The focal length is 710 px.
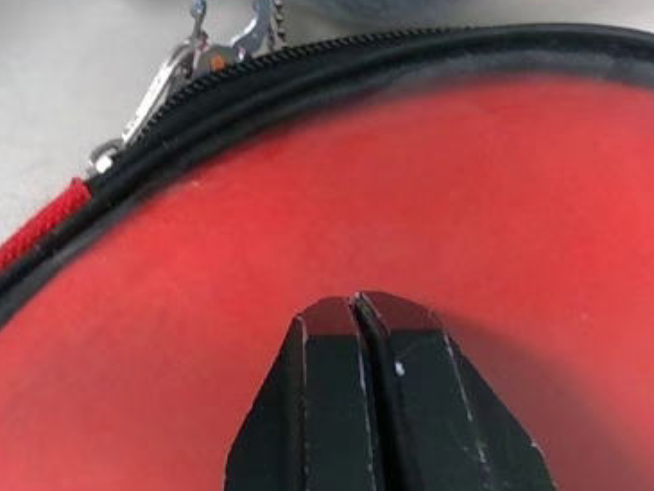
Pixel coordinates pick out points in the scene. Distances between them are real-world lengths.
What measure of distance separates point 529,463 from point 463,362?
1.4 cm

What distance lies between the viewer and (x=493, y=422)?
70mm

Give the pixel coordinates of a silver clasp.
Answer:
[215,18]

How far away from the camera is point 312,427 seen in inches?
2.69

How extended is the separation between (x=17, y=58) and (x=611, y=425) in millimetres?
144

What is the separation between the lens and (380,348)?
0.080 meters

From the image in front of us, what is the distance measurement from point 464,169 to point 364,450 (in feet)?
0.200

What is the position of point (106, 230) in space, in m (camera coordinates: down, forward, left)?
(-0.002, 0.114, 0.036)

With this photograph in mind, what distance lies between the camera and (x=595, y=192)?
11.4 cm

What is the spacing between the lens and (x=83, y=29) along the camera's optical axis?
0.162 m

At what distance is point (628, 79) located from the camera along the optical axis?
12.3 cm

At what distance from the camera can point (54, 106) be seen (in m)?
0.152

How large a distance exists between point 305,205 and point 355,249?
0.011 meters

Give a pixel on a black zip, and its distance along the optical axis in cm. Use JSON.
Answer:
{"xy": [475, 45], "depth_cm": 12.2}

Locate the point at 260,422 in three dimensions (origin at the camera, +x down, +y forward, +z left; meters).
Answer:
(0.018, 0.072, 0.007)

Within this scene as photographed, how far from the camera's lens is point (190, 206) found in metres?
0.114
